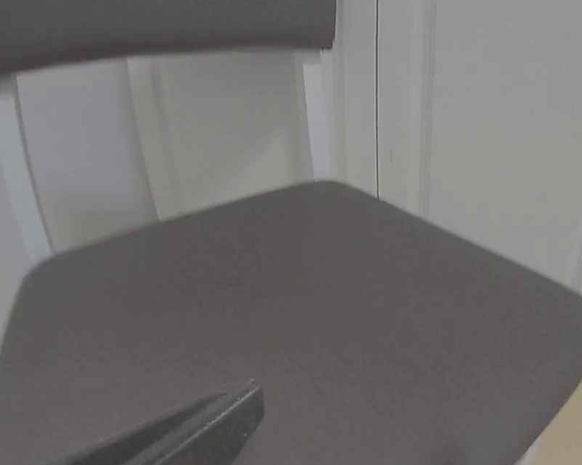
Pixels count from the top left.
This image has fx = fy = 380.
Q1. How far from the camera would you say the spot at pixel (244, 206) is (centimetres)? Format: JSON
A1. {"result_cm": 41.6}

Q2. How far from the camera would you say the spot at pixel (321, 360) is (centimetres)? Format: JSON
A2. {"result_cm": 21.2}

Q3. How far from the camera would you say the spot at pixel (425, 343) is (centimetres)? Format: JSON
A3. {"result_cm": 20.8}

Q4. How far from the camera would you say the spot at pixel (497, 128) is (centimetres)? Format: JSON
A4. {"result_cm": 44.7}

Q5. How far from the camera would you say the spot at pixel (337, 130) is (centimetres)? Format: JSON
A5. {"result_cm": 52.4}

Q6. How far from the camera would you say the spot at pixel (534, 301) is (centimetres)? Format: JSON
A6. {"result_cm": 21.7}

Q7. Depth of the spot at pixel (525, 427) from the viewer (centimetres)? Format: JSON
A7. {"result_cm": 15.1}

